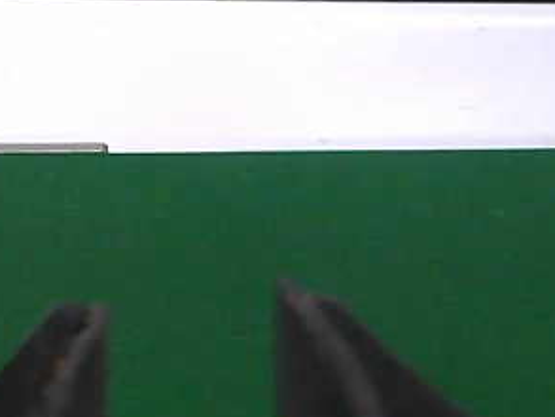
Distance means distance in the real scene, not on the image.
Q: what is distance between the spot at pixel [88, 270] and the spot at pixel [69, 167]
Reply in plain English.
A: Measured in 3D, the distance from the spot at pixel [88, 270] to the spot at pixel [69, 167] is 0.050 m.
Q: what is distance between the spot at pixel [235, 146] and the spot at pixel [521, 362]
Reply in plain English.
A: Measured in 3D, the distance from the spot at pixel [235, 146] to the spot at pixel [521, 362] is 0.198 m.
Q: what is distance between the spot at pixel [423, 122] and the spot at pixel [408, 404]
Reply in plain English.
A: Measured in 3D, the distance from the spot at pixel [423, 122] to the spot at pixel [408, 404] is 0.419 m.
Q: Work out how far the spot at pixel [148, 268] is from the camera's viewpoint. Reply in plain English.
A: Along the camera's viewing axis, the spot at pixel [148, 268] is 0.342 m out.
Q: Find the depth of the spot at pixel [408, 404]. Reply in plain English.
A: The image puts the spot at pixel [408, 404] at a depth of 0.093 m.
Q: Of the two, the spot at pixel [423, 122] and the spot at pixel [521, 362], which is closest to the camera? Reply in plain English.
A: The nearer to the camera, of the spot at pixel [423, 122] and the spot at pixel [521, 362], is the spot at pixel [521, 362].
